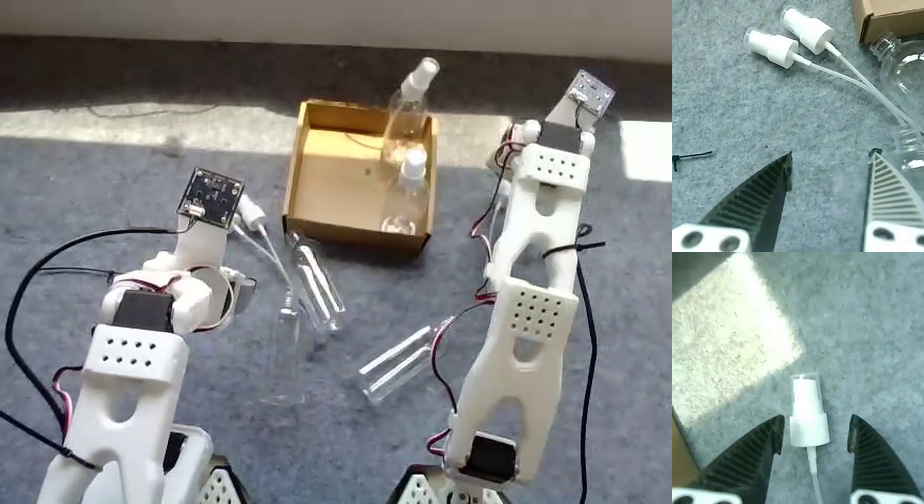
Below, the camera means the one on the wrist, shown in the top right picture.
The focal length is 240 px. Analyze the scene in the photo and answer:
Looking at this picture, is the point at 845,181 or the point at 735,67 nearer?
the point at 845,181

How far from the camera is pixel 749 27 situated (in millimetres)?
210

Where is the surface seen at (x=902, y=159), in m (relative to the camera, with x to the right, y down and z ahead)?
(0.078, 0.025, 0.178)

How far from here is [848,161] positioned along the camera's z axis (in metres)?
0.186

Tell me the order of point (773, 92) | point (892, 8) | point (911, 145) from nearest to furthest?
point (892, 8) → point (911, 145) → point (773, 92)

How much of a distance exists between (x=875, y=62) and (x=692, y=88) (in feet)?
0.522

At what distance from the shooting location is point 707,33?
0.216 meters

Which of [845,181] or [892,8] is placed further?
[845,181]

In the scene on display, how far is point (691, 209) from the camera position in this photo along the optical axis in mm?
205

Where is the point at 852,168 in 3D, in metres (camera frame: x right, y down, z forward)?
(0.042, 0.033, 0.185)

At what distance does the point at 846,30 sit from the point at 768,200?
0.154 metres

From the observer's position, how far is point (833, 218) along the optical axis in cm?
18.4

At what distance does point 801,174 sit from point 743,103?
79mm

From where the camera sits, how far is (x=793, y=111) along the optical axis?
0.643 feet

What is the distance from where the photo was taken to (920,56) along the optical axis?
153 mm

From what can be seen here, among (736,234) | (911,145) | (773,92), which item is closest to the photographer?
(736,234)

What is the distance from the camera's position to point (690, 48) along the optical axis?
0.218 meters

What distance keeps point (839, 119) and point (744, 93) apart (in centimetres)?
8.4

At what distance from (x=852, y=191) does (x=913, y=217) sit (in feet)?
0.337

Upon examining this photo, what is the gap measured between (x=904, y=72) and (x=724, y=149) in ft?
0.502

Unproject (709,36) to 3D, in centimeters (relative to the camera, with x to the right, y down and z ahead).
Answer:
(-8.0, -8.1, 21.5)

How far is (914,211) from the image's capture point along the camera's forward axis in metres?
0.085
